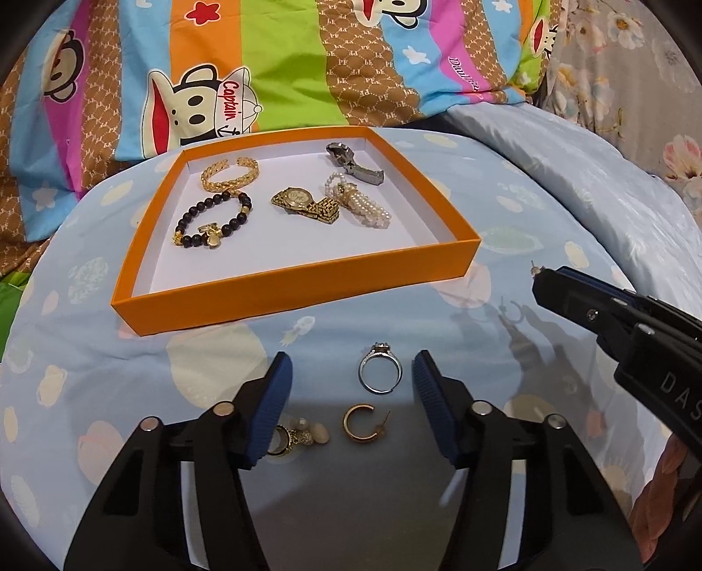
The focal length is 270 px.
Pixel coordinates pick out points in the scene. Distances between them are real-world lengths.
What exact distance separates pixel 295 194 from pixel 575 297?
7.54 inches

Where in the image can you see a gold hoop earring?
(362, 424)

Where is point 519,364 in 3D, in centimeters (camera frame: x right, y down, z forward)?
(9.4, 4.4, 12.5)

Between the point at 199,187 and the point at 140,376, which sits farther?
the point at 199,187

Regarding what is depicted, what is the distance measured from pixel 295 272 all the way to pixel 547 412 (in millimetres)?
152

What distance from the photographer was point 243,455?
0.198 feet

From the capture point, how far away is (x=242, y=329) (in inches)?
5.14

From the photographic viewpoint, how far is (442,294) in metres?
0.153

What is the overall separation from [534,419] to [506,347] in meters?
0.045

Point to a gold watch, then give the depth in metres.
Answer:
(305, 204), 0.192 metres

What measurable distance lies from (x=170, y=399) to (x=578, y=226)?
0.401 m

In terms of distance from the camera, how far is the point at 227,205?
20.1 centimetres

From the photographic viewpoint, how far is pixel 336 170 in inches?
9.67

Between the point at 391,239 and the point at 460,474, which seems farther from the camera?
the point at 391,239

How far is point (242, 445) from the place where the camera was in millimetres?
63

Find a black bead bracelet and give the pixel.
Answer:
(211, 220)

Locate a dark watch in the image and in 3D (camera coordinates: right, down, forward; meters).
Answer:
(353,163), at (0.003, -0.117, 0.241)

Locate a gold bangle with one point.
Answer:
(228,174)

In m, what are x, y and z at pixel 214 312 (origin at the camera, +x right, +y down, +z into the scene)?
(-0.068, 0.013, 0.123)

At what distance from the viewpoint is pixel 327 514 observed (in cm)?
7.9

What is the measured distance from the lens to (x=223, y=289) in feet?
0.376

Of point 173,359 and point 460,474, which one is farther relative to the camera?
point 173,359

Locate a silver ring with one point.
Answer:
(380, 369)
